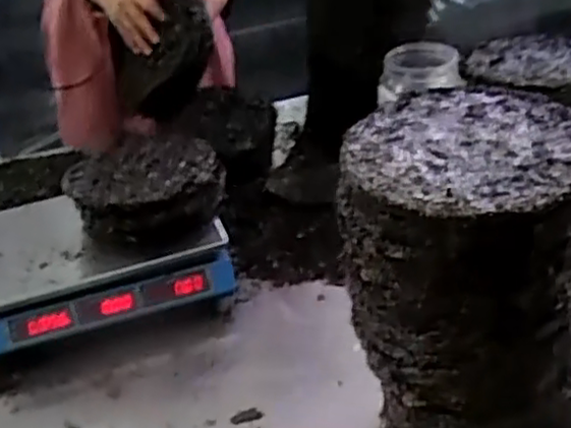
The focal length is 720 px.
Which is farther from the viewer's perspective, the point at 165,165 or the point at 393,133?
the point at 165,165

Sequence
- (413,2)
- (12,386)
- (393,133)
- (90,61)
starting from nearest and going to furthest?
(393,133) → (12,386) → (413,2) → (90,61)

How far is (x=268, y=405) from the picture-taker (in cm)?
86.2

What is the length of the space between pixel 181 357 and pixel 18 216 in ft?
1.07

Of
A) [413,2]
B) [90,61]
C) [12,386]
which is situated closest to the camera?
[12,386]

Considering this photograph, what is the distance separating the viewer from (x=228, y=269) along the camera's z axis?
0.99m

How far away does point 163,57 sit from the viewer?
3.834 feet

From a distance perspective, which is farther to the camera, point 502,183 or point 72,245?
point 72,245

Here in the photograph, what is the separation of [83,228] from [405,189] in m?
0.56

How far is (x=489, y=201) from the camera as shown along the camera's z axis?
0.54 metres

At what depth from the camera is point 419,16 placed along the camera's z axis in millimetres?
1307

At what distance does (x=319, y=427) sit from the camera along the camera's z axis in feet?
2.74

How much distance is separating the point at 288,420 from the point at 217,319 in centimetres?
20.0

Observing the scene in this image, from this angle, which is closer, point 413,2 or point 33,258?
point 33,258

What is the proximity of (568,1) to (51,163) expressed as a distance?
110.1 cm

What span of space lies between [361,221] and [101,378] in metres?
0.48

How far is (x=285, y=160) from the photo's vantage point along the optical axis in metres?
1.32

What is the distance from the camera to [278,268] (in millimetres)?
1076

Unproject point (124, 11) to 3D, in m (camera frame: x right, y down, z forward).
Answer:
(-0.269, -0.338, 1.204)

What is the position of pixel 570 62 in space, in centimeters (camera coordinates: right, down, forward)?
(41.4, -22.0, 107.3)

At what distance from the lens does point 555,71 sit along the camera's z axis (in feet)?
3.48

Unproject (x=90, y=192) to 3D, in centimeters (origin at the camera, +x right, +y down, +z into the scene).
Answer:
(-26.0, -2.8, 95.2)

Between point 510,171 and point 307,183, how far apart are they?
0.62m
